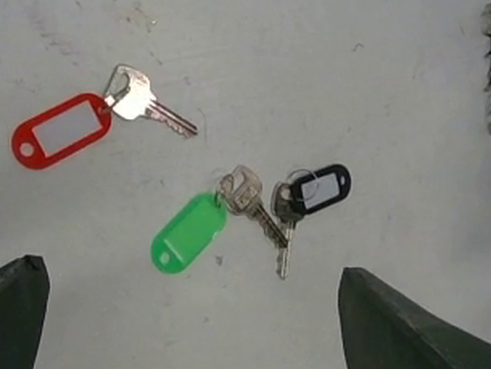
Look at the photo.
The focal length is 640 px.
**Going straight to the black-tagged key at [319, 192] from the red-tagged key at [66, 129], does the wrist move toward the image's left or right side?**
right

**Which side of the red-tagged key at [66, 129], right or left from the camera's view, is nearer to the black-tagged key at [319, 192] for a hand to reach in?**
right

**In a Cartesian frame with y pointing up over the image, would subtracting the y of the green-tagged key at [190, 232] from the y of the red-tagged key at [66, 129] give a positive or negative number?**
positive

